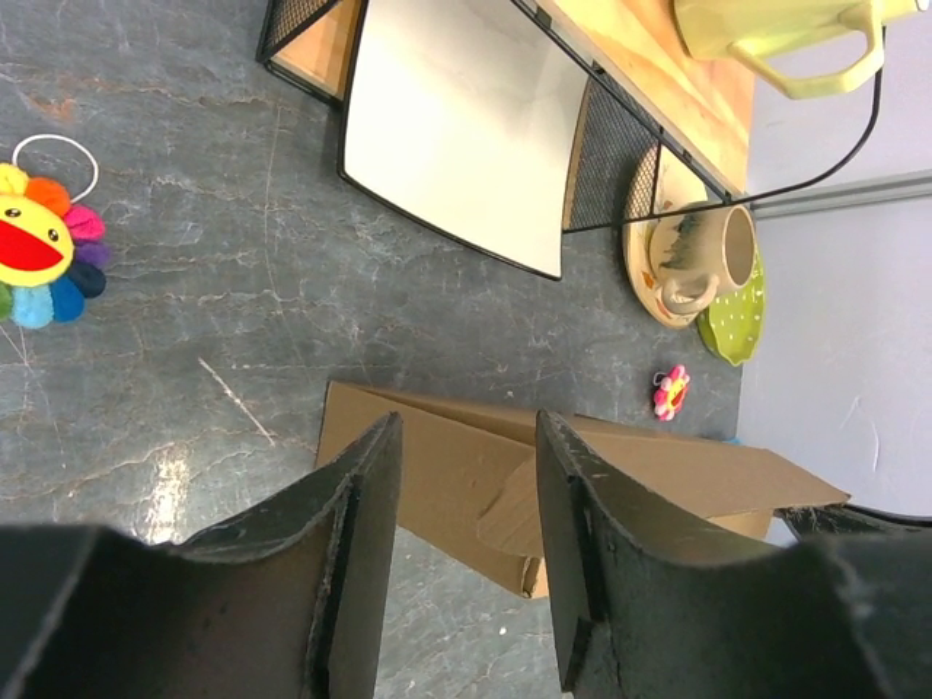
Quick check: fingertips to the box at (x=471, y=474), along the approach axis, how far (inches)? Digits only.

1.5

